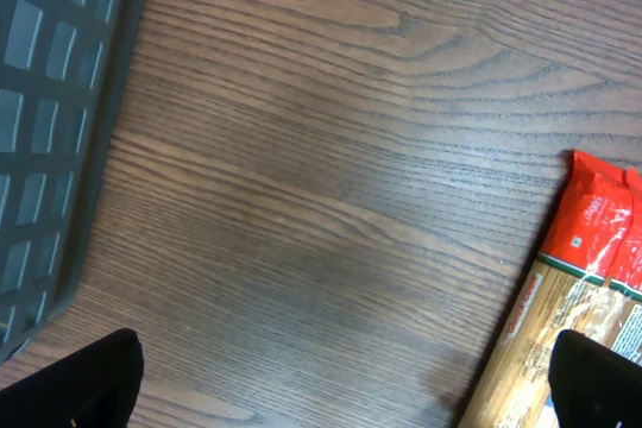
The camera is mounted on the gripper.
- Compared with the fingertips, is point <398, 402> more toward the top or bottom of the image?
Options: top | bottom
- bottom
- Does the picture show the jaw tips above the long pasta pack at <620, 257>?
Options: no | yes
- no
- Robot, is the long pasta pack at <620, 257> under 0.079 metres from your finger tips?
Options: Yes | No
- No
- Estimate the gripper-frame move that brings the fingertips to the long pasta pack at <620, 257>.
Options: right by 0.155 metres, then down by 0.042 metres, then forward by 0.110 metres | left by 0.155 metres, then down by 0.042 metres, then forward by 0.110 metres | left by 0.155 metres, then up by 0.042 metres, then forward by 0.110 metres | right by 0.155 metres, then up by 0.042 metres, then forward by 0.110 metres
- right by 0.155 metres, then down by 0.042 metres, then forward by 0.110 metres
